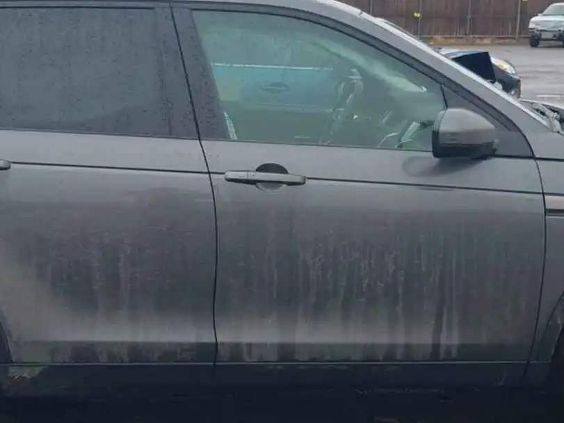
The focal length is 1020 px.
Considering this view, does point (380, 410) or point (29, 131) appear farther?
point (380, 410)

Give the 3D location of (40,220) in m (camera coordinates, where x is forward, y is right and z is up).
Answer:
(3.59, -0.86, -0.03)

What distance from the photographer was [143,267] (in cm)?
364

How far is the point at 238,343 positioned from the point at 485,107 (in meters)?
1.27

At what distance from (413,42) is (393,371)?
1.24 meters

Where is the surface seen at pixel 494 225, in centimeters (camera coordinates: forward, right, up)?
(374, 78, -5)

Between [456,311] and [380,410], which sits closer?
[456,311]

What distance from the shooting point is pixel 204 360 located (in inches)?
147

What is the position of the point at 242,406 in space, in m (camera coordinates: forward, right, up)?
(4.52, -0.18, -0.86)

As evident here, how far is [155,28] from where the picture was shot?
12.5 feet

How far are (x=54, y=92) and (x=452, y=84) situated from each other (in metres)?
1.47

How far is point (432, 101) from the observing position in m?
3.81

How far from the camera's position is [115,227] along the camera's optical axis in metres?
3.61

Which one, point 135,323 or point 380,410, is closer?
point 135,323

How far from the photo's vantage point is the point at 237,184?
3.63m

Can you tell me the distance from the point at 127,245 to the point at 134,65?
0.68 m

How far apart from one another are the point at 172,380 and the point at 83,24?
1369 mm

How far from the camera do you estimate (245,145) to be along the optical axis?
3677mm

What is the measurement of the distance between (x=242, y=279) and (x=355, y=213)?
47 cm

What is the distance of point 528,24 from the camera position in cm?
4618

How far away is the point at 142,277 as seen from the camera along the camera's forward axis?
3644mm
